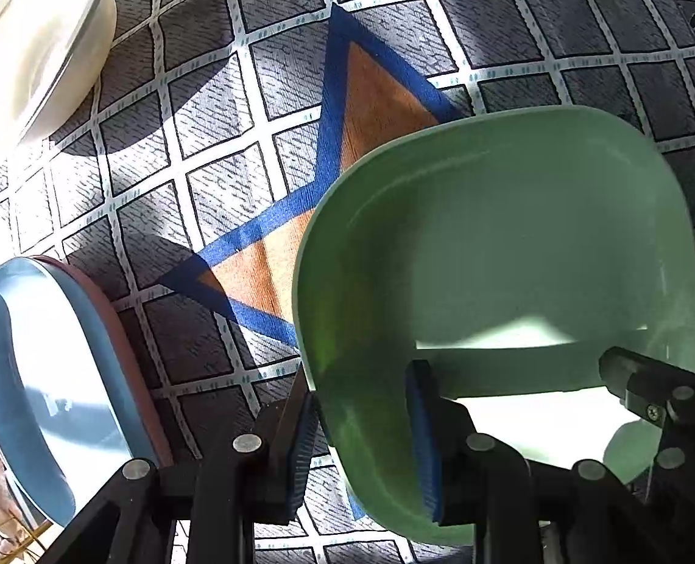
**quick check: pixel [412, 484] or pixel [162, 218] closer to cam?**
Pixel [412, 484].

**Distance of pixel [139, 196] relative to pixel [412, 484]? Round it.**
0.17 m.

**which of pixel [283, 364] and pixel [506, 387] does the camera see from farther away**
Pixel [283, 364].

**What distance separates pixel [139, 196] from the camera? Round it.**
0.15 m.

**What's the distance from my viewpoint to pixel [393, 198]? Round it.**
0.12 m.

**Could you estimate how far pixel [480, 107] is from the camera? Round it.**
0.13 m.

